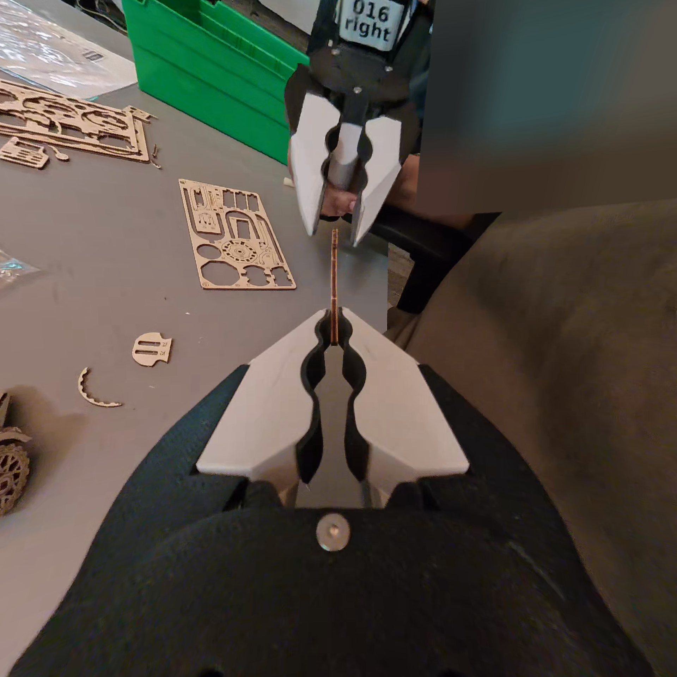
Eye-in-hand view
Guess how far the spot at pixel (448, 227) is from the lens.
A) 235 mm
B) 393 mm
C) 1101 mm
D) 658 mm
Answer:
B
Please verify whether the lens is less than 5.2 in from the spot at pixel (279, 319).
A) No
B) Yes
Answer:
A
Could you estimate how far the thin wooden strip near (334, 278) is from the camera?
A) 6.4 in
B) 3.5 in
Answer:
A
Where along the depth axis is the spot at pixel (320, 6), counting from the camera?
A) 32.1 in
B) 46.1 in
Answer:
B
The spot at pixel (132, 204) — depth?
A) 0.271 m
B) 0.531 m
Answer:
A
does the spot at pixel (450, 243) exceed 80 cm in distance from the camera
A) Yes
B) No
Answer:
B
